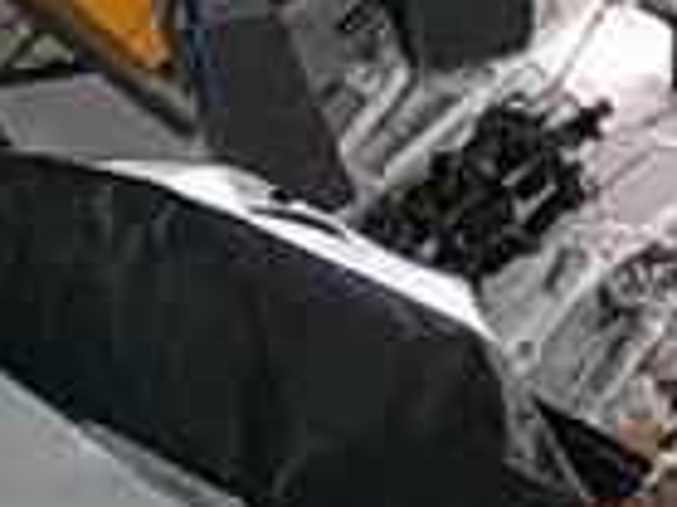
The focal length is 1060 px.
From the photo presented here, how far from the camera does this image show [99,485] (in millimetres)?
2333

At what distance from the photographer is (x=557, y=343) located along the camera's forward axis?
5188mm

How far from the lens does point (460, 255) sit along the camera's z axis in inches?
133.43

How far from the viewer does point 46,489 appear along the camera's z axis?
2.142 meters

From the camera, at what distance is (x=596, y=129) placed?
10.732 ft
